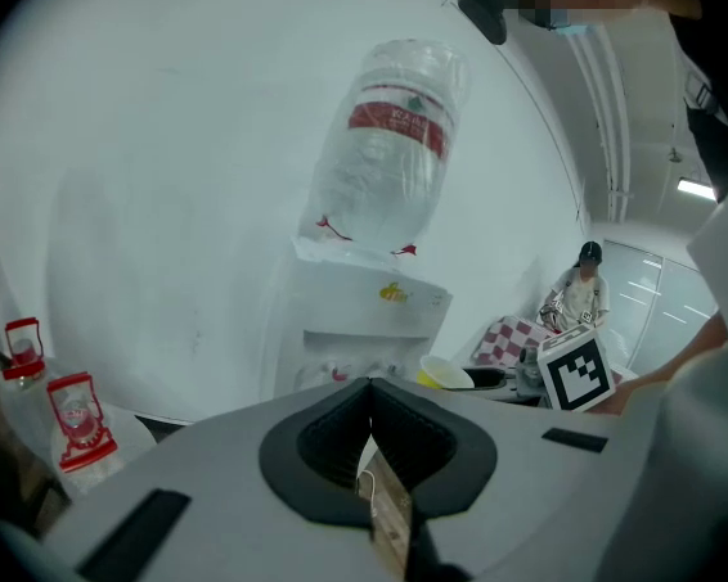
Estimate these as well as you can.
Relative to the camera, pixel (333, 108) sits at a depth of 368 mm.
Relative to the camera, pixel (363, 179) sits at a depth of 274 mm.
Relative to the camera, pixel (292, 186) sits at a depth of 407 mm.
